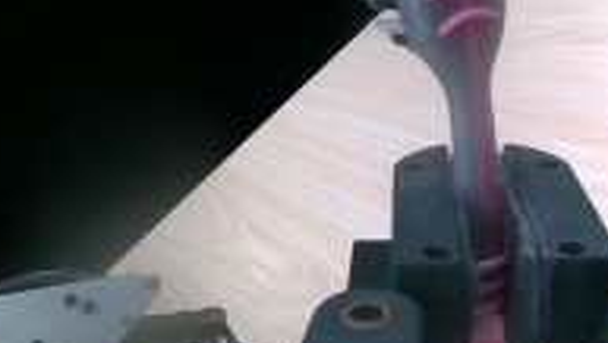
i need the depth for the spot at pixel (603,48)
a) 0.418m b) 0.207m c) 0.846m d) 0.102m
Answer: a
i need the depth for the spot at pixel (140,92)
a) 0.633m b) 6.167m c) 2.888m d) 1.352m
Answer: d
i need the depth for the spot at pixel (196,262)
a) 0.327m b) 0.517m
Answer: b
